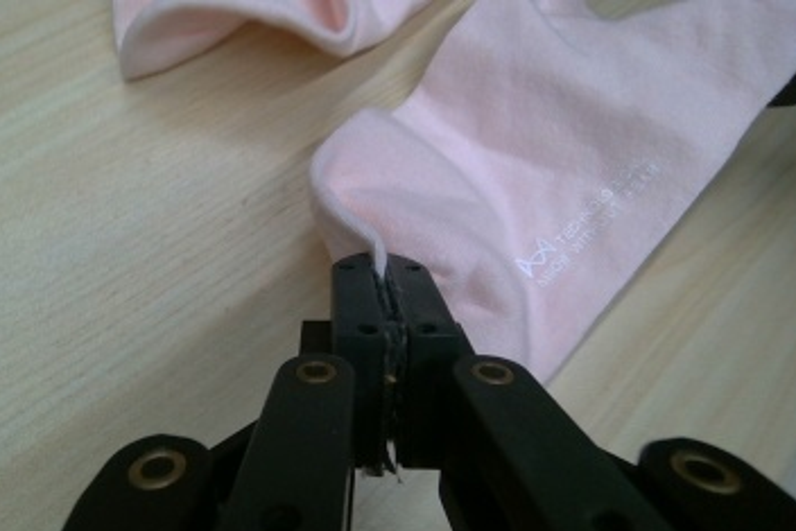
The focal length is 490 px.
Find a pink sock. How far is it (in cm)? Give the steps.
Pixel: (528, 177)
Edge pixels: (452, 32), (679, 215)
Size in the image = √((679 - 452)² + (215 - 32)²) = 292 px
Physical size ≈ 7.9 cm
Distance = focal length · physical size / size in the image = 490 · 7.9 / 292 = 13.3 cm
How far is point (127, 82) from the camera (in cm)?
13.3
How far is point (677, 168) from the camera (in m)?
0.126
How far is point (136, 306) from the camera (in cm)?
11.5
